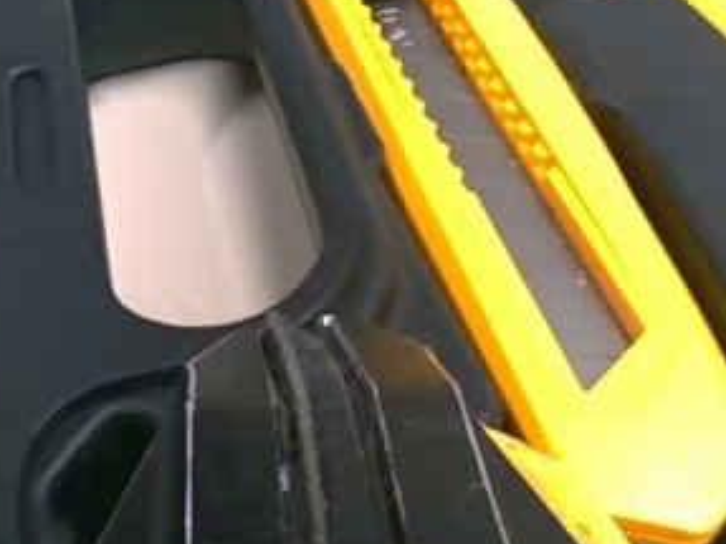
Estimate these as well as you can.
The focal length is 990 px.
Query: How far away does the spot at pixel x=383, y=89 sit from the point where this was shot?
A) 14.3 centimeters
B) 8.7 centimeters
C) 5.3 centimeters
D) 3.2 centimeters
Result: A
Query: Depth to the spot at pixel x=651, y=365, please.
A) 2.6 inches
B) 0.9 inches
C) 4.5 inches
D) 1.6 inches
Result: C
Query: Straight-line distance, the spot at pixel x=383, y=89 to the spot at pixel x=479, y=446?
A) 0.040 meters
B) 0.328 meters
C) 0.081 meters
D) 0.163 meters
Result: C
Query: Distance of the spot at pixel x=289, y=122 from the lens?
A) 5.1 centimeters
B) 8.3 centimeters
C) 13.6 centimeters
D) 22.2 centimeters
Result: C
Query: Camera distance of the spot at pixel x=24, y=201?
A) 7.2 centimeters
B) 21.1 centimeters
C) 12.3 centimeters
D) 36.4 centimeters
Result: C
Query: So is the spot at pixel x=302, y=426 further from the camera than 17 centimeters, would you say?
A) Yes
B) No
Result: B
